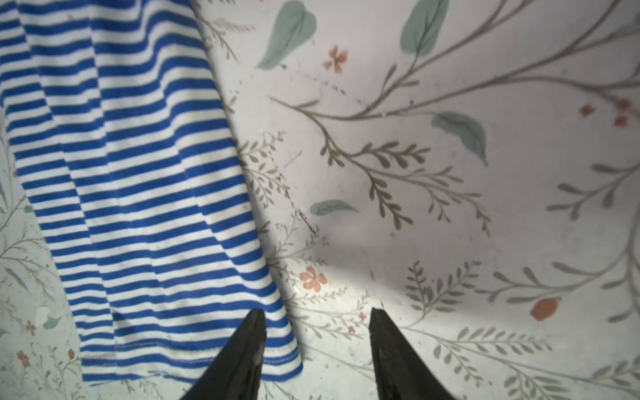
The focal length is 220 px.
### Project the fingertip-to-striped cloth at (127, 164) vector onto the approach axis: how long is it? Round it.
Approx. 0.06m.

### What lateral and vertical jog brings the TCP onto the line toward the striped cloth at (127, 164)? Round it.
Left: 0.11m and up: 0.04m.

